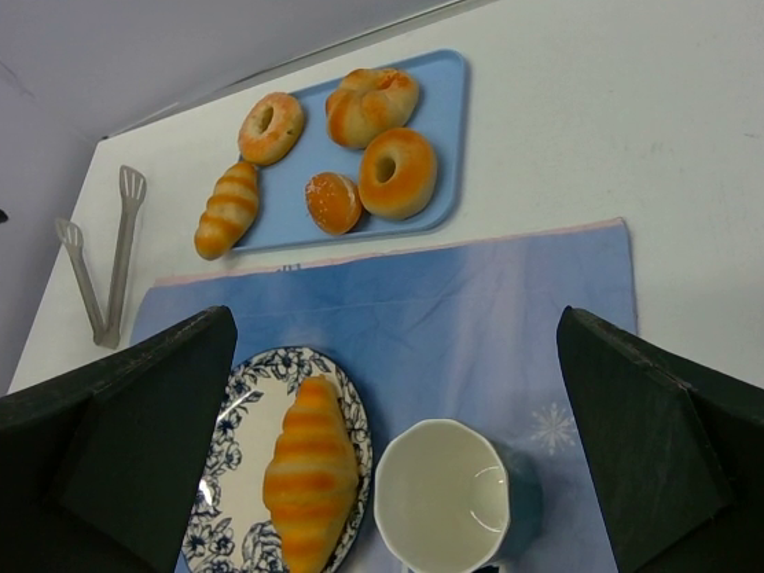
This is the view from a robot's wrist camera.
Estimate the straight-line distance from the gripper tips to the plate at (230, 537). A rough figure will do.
17 inches

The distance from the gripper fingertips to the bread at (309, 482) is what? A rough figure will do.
12 inches

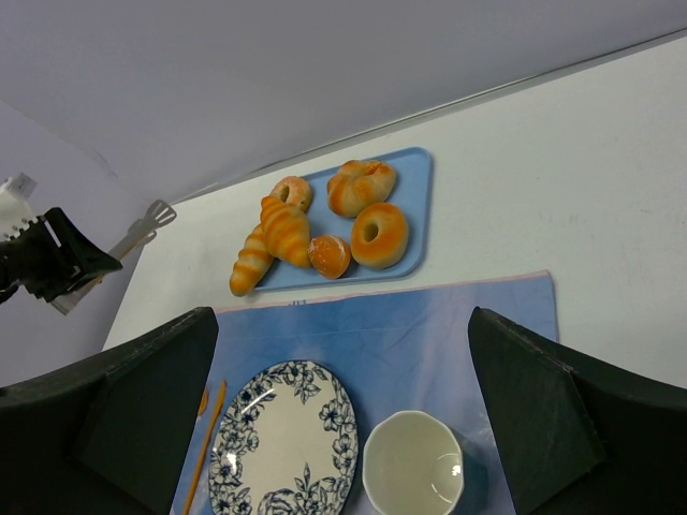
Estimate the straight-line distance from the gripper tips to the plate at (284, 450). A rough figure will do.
16 inches

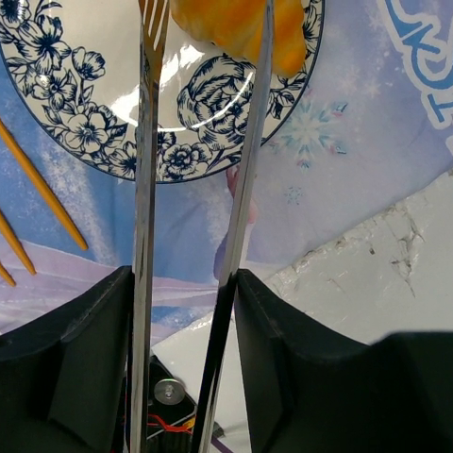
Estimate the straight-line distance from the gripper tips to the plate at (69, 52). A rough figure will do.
8 inches

